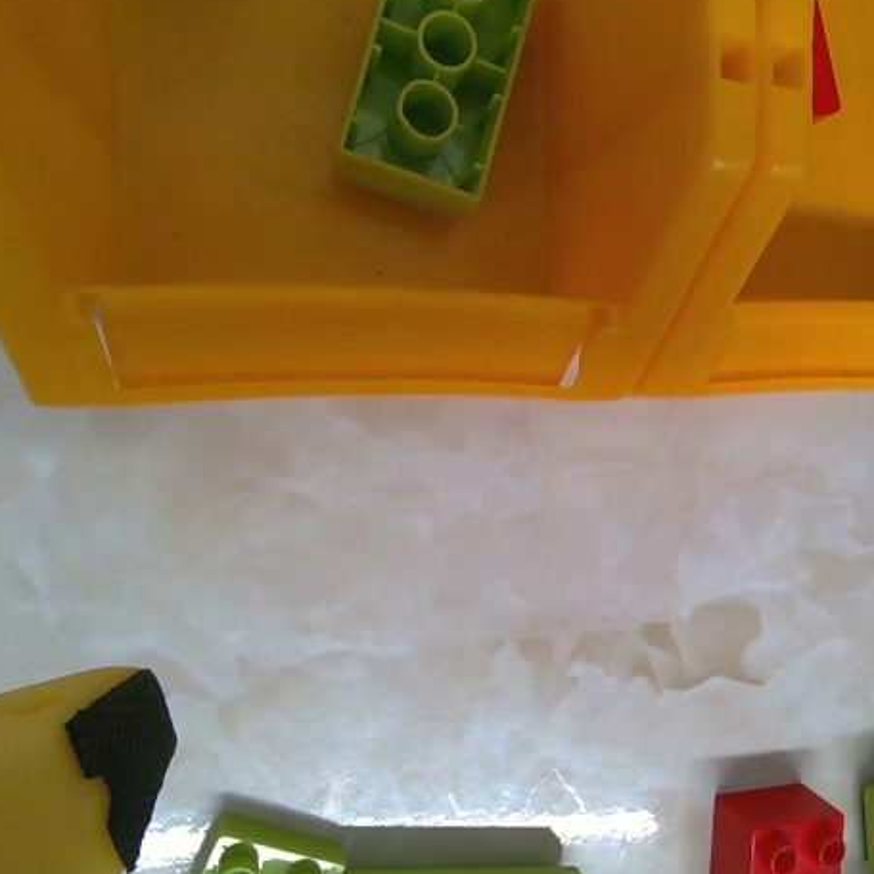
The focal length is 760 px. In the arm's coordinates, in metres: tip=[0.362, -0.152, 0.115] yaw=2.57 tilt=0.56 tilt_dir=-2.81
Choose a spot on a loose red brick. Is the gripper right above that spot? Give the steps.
Loose red brick: pixel (781, 834)
Where the gripper would land: (386, 564)
Offset right in the image ≈ 0.106 m
Offset up in the image ≈ -0.080 m
Image right, in the arm's axes = (cos(yaw), sin(yaw)) = (cos(2.57), sin(2.57)) = (-0.841, 0.541)
Image up, in the arm's axes = (-sin(yaw), cos(yaw)) = (-0.541, -0.841)
Move = offset right * image right + offset up * image up = 0.106 * (-0.841, 0.541) + (-0.080) * (-0.541, -0.841) = (-0.046, 0.125) m
Goal = tip + move = (0.362, -0.152) + (-0.046, 0.125) = (0.316, -0.027) m
Length of the move = sqrt((-0.046)^2 + 0.125^2) = 0.133 m
Lined up (within 0.02 m)? 0.133 >= 0.02, so no
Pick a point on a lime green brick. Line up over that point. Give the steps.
Lime green brick: pixel (436, 77)
Where the gripper would land: (386, 564)
Offset right in the image ≈ 0.006 m
Offset up in the image ≈ 0.111 m
Image right, in the arm's axes = (cos(yaw), sin(yaw)) = (cos(2.57), sin(2.57)) = (-0.841, 0.541)
Image up, in the arm's axes = (-sin(yaw), cos(yaw)) = (-0.541, -0.841)
Move = offset right * image right + offset up * image up = 0.006 * (-0.841, 0.541) + 0.111 * (-0.541, -0.841) = (-0.065, -0.090) m
Goal = tip + move = (0.362, -0.152) + (-0.065, -0.090) = (0.297, -0.242) m
Length of the move = sqrt((-0.065)^2 + (-0.090)^2) = 0.111 m
Lined up before moving (within 0.02 m)? 0.111 >= 0.02, so no
